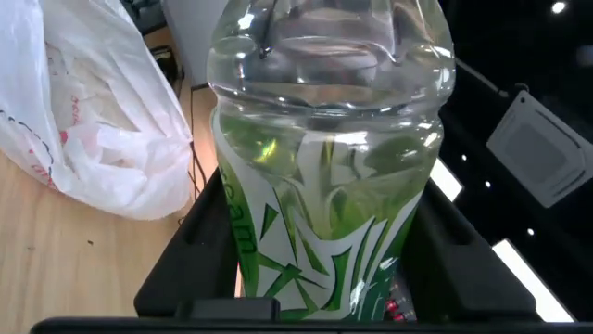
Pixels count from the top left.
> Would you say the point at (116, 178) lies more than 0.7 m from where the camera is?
No
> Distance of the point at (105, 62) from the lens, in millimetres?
That's 449 mm.
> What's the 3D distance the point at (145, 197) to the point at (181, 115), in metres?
It comes to 0.203 m.
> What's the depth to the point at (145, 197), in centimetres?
Around 30.8 cm.
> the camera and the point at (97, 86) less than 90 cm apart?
Yes
